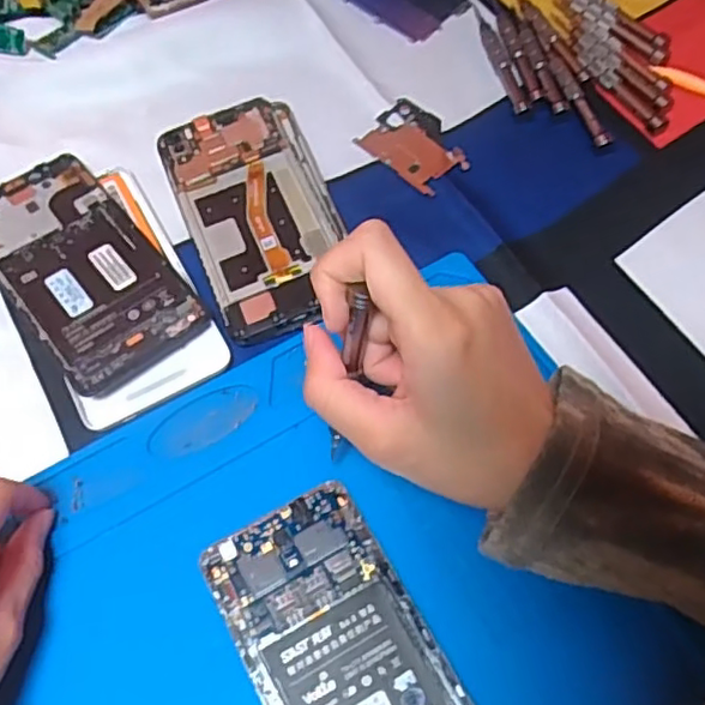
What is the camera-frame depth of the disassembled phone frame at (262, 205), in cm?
40.3
